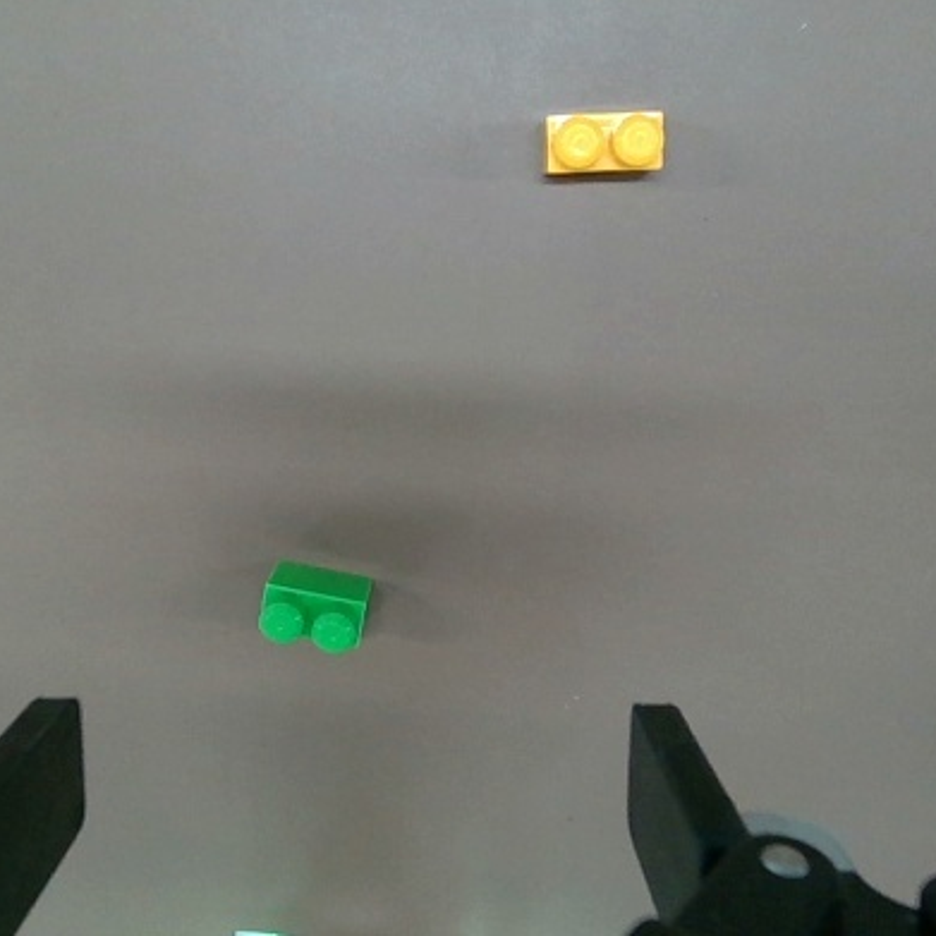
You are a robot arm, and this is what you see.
Question: Current distance from fingertips to the green brick located at [314, 609]? Roughly is fine.
Answer: It's 16 inches.

